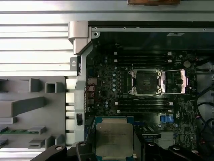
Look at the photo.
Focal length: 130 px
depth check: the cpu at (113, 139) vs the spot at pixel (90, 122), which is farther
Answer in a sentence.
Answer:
From the camera's viewpoint, the farther of the cpu at (113, 139) and the spot at pixel (90, 122) is the spot at pixel (90, 122).
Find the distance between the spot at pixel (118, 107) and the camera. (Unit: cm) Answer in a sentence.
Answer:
The camera sees the spot at pixel (118, 107) at a depth of 36.6 cm.
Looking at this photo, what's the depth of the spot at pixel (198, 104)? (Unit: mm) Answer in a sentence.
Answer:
The camera is separated from the spot at pixel (198, 104) by 378 mm.
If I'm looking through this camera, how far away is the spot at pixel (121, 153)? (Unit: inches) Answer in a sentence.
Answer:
The spot at pixel (121, 153) appears at a camera distance of 5.9 in.
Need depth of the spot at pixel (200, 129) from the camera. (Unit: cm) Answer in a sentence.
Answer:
Measured from the camera, the spot at pixel (200, 129) is 37.6 cm away.
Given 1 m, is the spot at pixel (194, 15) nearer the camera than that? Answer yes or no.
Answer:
Yes
